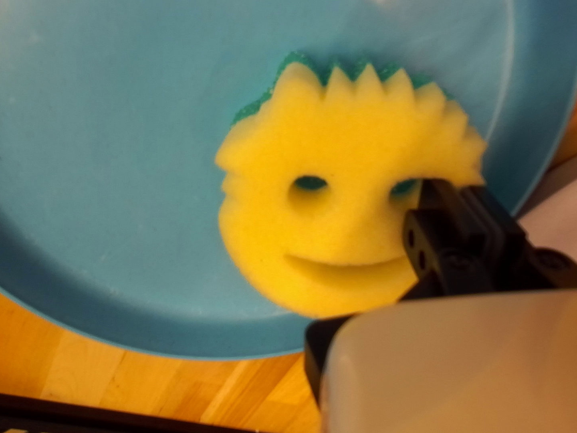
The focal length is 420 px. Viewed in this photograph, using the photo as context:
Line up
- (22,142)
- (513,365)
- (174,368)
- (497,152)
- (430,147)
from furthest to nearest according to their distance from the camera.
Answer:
(174,368) > (497,152) > (22,142) > (430,147) > (513,365)

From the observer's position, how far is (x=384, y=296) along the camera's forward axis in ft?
0.565

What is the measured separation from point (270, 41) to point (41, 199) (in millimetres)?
117

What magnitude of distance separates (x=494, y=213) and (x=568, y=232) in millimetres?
148

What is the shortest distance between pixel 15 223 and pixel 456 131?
0.596 ft

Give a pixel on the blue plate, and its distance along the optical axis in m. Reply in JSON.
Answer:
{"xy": [80, 160], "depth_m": 0.173}

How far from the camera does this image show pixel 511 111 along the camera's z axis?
0.180 m

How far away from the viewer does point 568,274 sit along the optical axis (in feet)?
0.353

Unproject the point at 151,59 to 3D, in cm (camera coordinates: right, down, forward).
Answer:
(-5.0, -5.8, 15.4)

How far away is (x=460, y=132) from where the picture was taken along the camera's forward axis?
0.466ft

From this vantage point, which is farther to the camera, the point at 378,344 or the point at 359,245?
the point at 359,245

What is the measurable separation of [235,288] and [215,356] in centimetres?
3.6

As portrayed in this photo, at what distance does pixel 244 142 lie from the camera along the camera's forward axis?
0.139 metres

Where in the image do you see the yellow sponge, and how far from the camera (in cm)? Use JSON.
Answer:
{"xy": [329, 225], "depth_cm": 15.5}

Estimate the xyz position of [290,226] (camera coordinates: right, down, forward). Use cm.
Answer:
(0.1, 0.4, 15.5)

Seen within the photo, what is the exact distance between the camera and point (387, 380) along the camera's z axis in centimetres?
6.7

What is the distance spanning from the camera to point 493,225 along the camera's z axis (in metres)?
0.122

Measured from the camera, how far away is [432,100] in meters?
0.138

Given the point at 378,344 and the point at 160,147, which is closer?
the point at 378,344
